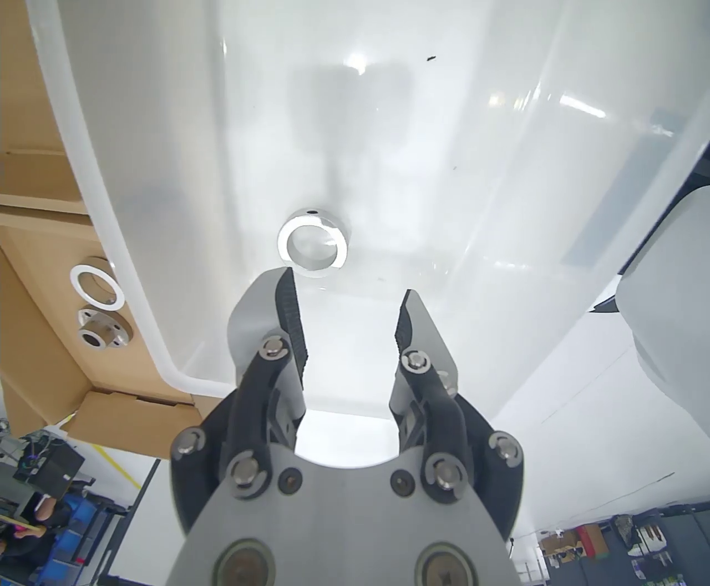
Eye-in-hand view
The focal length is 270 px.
Operator: Which of these two is further from the camera: the spot at (511, 467), the spot at (138, 535)?
Robot: the spot at (138, 535)
Operator: ok so the spot at (103, 543) and the spot at (632, 365), which one is further away from the camera in this shot
Robot: the spot at (103, 543)
Operator: what depth is the spot at (239, 168) at
[cm] A rough figure will do.
Robot: 17 cm
Operator: Along the viewing direction, how far away is the spot at (179, 67)? [cm] A rough figure will do.
Robot: 14 cm
Operator: is the spot at (115, 226) closer than 19 cm to the camera
Robot: yep
Operator: what's the real distance the spot at (632, 365) to the spot at (115, 226)
[cm] A rough figure will do.
Robot: 207 cm
